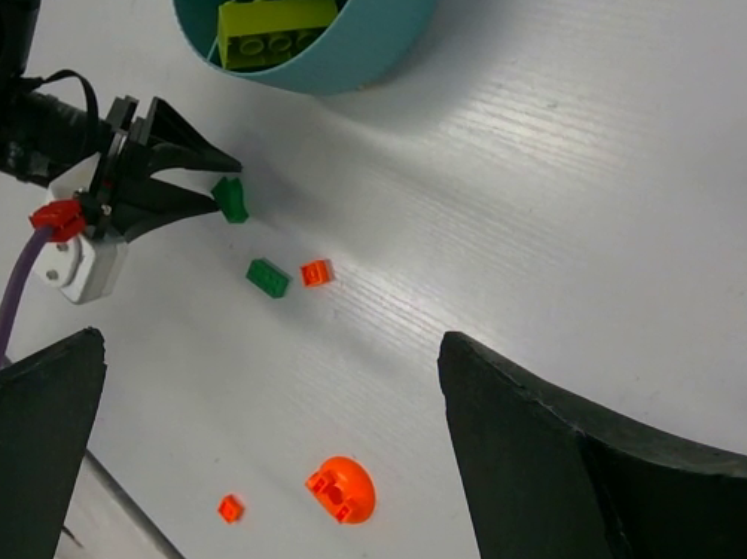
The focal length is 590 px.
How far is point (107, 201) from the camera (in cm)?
34.1
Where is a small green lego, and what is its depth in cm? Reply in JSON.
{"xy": [264, 272], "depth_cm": 43.5}
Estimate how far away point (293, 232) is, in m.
0.425
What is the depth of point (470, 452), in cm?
12.2
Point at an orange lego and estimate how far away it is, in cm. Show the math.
Position in the image: (342, 486)
Endpoints: (321, 466), (371, 515)
Size in the image = sqrt((371 - 321)^2 + (515 - 466)^2) = 70 px
Actual size: about 4.6 cm
Distance from the camera = focal length * actual size / size in the image = 590 * 4.6 / 70 = 38.8 cm
